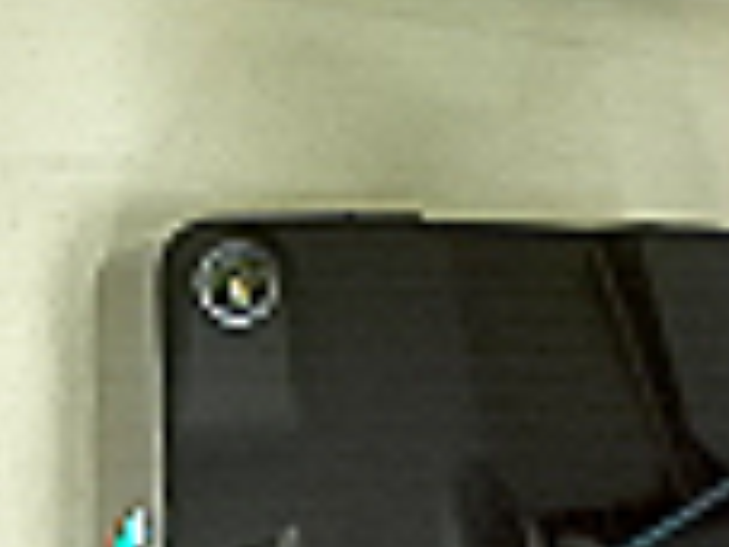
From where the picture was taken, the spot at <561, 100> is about 1.123 meters away.
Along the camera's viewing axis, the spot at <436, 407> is 0.616 meters out.
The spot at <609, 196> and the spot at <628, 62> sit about 0.214 meters from each other.
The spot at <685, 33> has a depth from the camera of 1.250 meters.
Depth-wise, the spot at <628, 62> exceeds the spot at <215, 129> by 0.267 meters.
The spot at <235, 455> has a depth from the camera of 0.565 meters.
